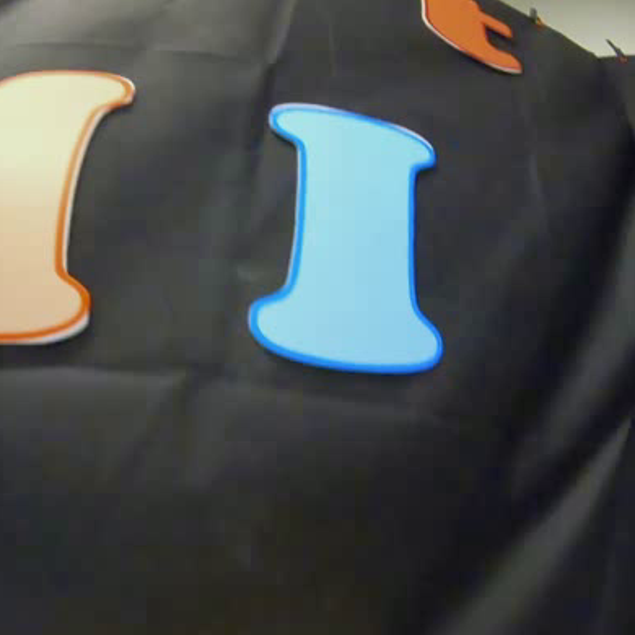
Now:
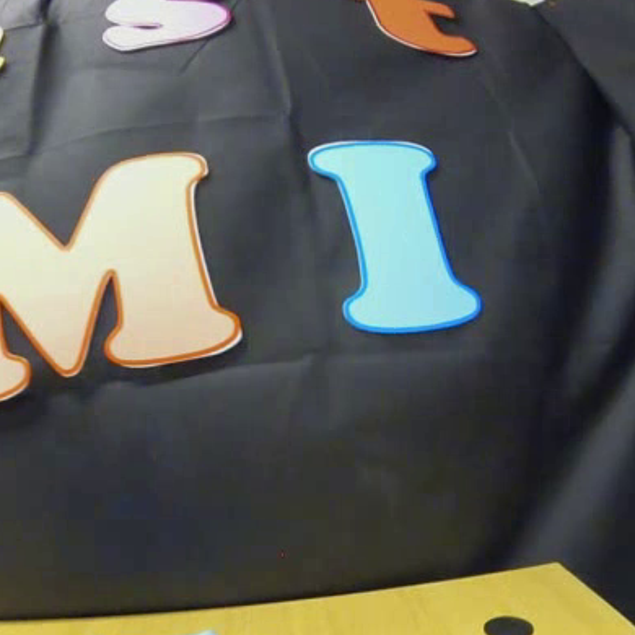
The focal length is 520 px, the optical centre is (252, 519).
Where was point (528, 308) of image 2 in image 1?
[497, 370]
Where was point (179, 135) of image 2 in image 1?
[120, 60]
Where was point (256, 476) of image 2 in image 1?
[56, 536]
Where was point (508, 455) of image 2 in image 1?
[419, 556]
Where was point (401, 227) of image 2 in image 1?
[364, 223]
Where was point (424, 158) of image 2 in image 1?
[421, 152]
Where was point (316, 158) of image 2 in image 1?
[282, 116]
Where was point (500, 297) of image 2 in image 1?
[469, 347]
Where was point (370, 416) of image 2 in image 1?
[243, 476]
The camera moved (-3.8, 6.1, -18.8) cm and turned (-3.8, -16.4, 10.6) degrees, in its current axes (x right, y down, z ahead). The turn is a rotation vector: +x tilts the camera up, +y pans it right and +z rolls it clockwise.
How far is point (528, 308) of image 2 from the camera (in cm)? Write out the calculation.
Same point in image 1: (497, 370)
Lens distortion: too large to triangulate
Depth by eye ≈ 52.6 cm
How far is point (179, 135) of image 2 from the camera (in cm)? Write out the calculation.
Same point in image 1: (120, 60)
Lens distortion: too large to triangulate
Depth by eye ≈ 45.6 cm
